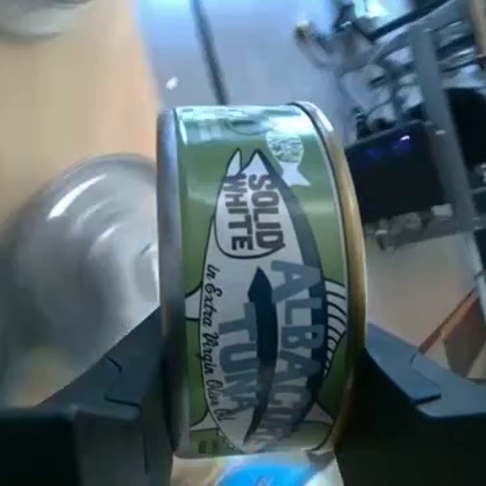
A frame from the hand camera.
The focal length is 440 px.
Input: Length of the green-label tuna tin at (262, 270) (longest side)?
A. 28.8 cm B. 6.8 cm C. 14.0 cm
Output: B
Input: the depth at the green-label tuna tin at (262, 270)?
A. 4.3 cm B. 7.3 cm
Output: B
Input: How wide does the hand have to open to take the green-label tuna tin at (262, 270)?
A. 3.5 cm B. 2.2 cm
Output: A
